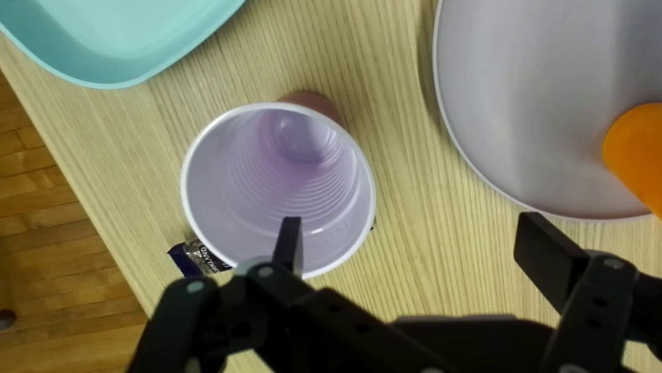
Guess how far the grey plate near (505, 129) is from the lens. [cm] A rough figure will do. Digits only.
29
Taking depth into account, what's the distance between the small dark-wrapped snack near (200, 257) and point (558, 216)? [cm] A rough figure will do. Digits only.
28
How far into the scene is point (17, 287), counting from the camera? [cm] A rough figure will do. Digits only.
137
